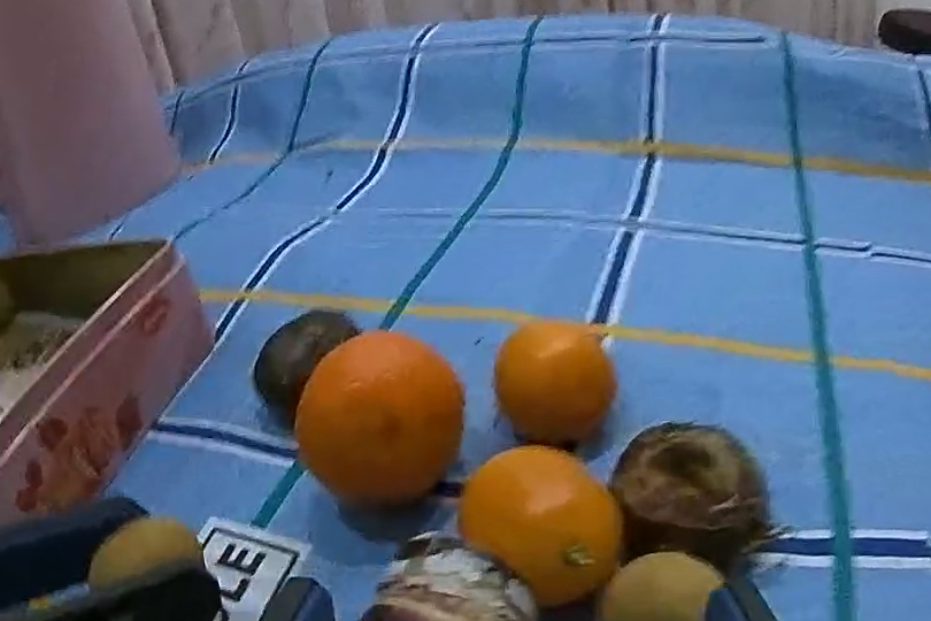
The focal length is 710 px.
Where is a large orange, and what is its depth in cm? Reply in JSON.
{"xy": [382, 406], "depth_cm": 16.8}
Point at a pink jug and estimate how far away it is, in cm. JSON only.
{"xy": [69, 115], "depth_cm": 36.4}
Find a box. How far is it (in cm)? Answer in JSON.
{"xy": [49, 452], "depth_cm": 18.6}
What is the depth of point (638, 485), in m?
0.163
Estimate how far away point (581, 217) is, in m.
0.307
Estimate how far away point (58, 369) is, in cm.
19.0
